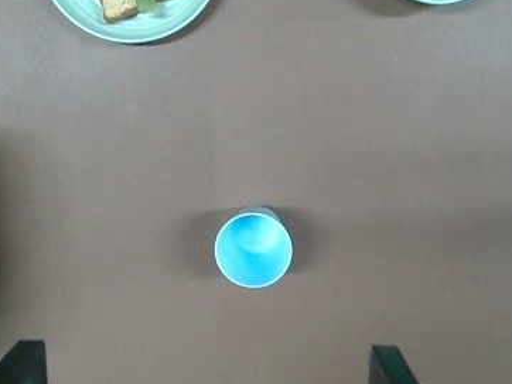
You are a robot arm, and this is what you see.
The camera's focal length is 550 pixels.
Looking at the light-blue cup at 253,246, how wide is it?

8.5 cm

